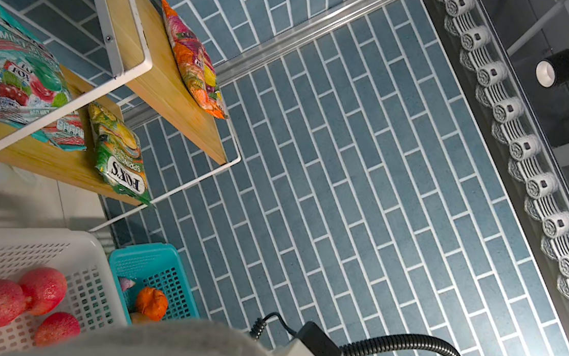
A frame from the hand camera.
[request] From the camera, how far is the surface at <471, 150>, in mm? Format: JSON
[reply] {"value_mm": 765}
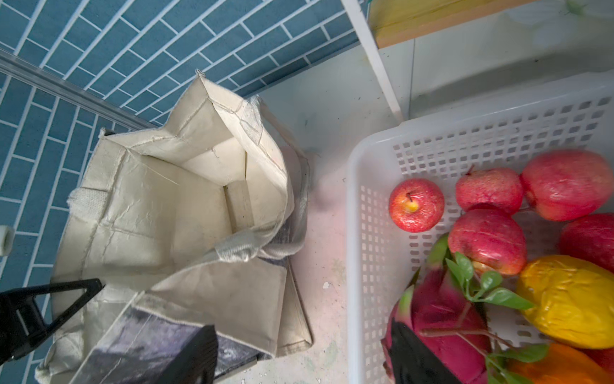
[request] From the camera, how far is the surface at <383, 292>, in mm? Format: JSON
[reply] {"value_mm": 277}
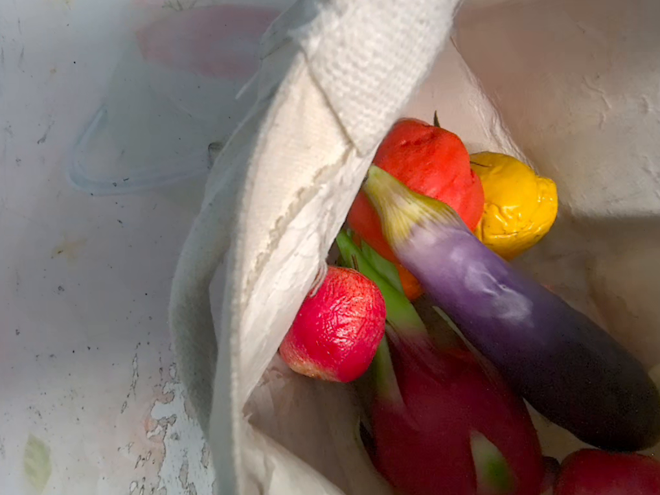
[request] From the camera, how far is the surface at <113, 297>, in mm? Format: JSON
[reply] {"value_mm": 290}
